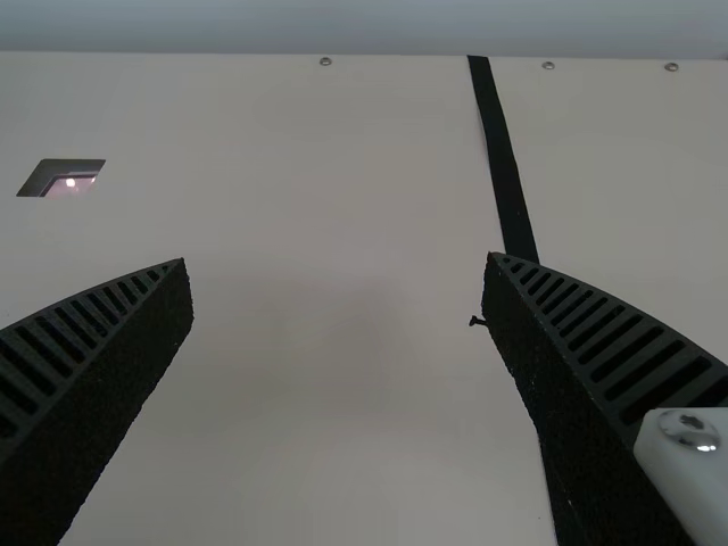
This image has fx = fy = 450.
Q1. How far back from the lens is pixel (683, 132)?
A1. ~43.4 centimeters

Q2. Check the photo: how much farther is pixel (287, 115) than pixel (419, 303)?
A2. ~13.6 centimeters

Q3. In this picture, how far from the camera is pixel (666, 250)?
A3. ~34.5 centimeters

Q4. how far away is pixel (218, 18) from the camera in this shot
A4. ~54.5 centimeters

Q5. How far does pixel (276, 510) lie from the point of view of this shot?
A5. ~24.0 centimeters

Q6. How far away does pixel (648, 182) sit from the point where this was shot?
A6. ~39.1 centimeters

